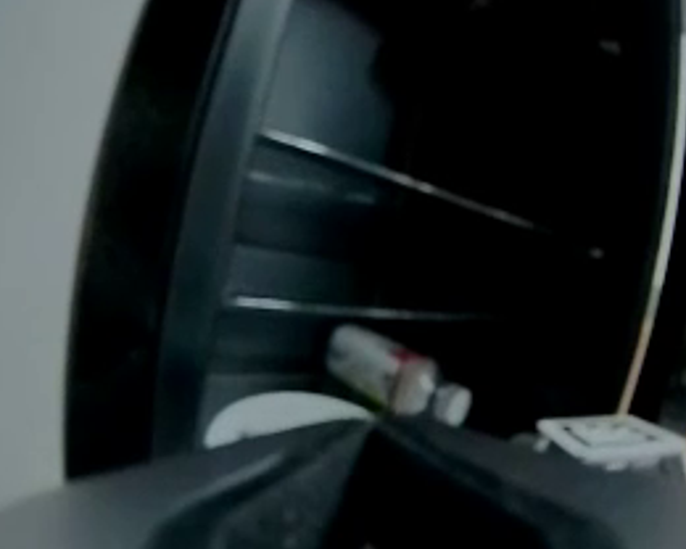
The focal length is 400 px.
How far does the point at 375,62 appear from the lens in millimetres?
445

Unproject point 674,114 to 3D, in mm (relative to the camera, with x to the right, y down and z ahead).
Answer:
(273, -125, 249)

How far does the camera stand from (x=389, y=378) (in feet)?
1.322

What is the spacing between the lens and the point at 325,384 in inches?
18.77

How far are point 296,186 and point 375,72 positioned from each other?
18.6 cm

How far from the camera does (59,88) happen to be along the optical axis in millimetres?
335

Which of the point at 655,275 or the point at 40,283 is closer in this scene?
the point at 655,275

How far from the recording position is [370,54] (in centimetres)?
43.9

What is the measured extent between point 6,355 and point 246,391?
27.3 centimetres

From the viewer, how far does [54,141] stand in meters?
0.346

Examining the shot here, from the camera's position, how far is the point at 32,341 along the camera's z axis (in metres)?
0.383

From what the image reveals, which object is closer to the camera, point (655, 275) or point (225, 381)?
point (655, 275)

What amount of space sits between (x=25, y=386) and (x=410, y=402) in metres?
0.425

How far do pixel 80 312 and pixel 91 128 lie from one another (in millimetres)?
362

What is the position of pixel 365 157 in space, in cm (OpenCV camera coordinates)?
(2.7, -14.4, 46.9)

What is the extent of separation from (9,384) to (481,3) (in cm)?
68.6

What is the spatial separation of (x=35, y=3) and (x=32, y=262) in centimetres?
27.1

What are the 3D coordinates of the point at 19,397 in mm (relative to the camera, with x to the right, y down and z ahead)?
(-368, 149, 386)

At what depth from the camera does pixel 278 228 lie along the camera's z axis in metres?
0.407

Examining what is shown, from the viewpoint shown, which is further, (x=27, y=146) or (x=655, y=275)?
(x=27, y=146)

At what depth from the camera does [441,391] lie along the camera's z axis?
1.236 ft
